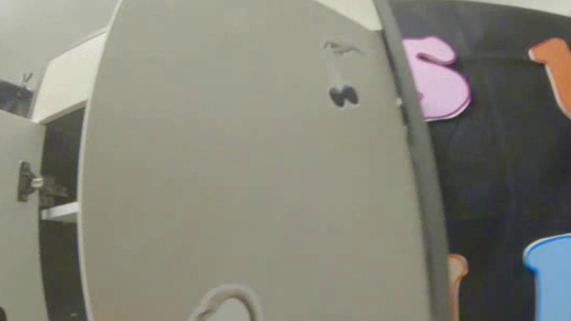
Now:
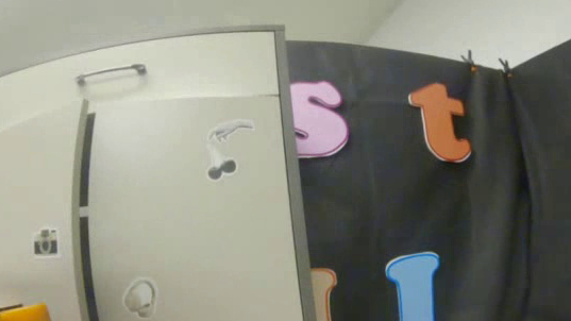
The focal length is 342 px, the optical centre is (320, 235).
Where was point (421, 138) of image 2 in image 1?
[552, 98]
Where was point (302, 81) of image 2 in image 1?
[407, 38]
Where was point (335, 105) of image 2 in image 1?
[449, 62]
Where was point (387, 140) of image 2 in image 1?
[513, 101]
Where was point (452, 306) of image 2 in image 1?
out of view
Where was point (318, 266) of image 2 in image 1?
[447, 251]
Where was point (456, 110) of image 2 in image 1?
out of view
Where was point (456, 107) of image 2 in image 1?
out of view
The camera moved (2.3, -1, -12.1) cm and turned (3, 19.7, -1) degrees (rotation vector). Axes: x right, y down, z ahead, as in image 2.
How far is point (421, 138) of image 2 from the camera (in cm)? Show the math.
In image 1: (552, 98)
Lens distortion: too large to triangulate
Depth ≈ 85.1 cm
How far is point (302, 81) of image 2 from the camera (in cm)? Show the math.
In image 1: (407, 38)
Lens distortion: too large to triangulate
Depth ≈ 79.0 cm
